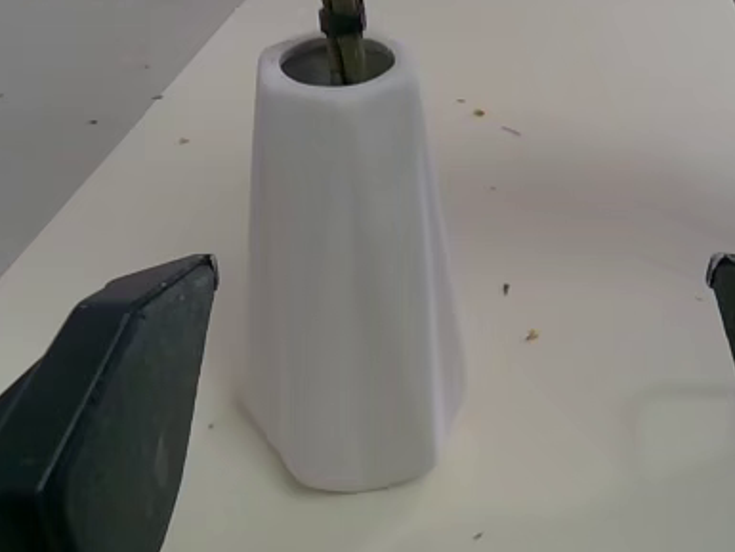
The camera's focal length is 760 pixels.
Question: From where this photo was taken, how far away is the narrow-necked vase @ (x=346, y=279) (m)?
Answer: 0.211 metres

Question: In this image, is pixel (x=365, y=386) over 0.09 metres away from the camera? Answer yes or no.
Answer: yes

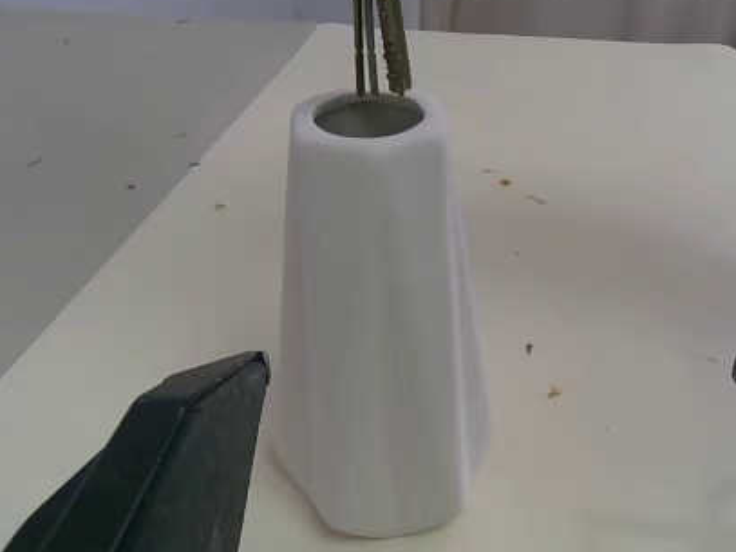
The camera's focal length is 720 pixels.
Question: From where this photo was taken, how far away is pixel (x=633, y=319) (m)?
Answer: 0.331 metres

Question: In this image, is pixel (x=528, y=228) over 0.2 metres away from the camera? Answer yes or no.
Answer: yes

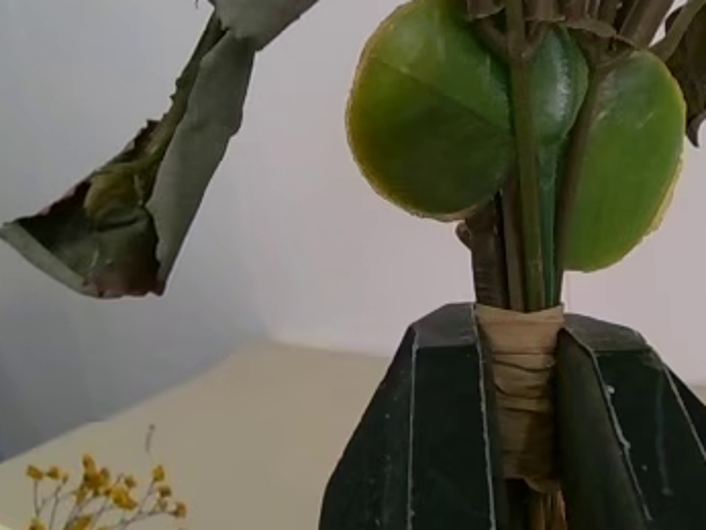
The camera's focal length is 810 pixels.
Question: From where this photo was taken, how far away is the pink-rose bouquet @ (x=521, y=137) (m)?
Answer: 0.086 metres

Question: In this image, is pixel (x=54, y=253) over 0.23 metres away from the camera? Answer yes or no.
Answer: no

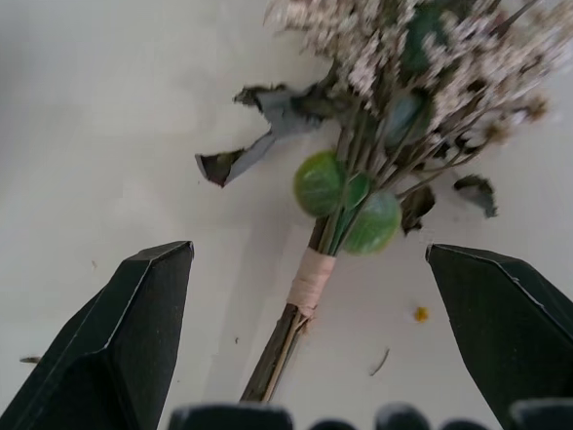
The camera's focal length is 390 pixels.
Question: From where this photo was taken, how far away is pixel (x=276, y=129) (m)?
Answer: 0.167 metres

Question: In this image, is pixel (x=276, y=300) over 0.09 metres away from the camera? Answer yes or no.
Answer: yes

